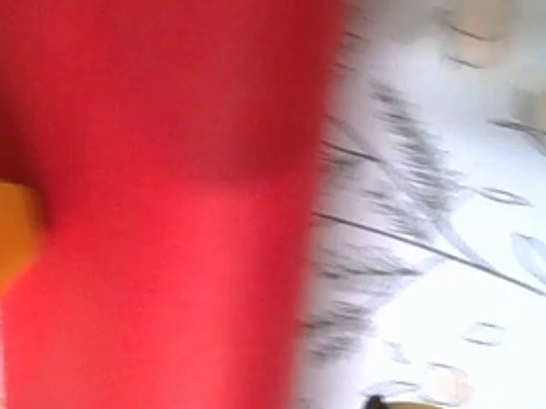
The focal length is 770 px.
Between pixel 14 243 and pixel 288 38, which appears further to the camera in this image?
pixel 14 243

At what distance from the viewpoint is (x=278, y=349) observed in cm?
15.5

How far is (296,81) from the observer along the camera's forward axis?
0.13 m

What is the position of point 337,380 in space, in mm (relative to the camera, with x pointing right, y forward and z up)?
(12, 158, -35)

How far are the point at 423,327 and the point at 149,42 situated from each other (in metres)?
0.07

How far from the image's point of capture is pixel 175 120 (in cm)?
14.0

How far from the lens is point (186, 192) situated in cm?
14.4

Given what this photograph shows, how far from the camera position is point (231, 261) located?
5.74 inches

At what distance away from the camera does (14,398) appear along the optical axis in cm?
18.9

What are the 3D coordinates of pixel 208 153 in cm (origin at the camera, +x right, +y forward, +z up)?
(-1.2, 13.9, 0.9)

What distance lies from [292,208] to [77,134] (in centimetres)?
4.8

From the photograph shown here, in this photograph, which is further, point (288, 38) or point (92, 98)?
point (92, 98)

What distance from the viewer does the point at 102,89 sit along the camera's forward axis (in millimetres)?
148

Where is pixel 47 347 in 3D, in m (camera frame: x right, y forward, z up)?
(-0.053, 0.177, -0.033)

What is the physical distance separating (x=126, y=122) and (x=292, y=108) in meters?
0.04

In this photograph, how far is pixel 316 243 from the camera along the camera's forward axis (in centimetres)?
14.9

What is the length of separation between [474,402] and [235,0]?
3.38 inches

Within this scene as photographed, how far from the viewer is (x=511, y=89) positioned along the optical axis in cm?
12.8

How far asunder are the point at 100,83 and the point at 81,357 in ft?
0.21
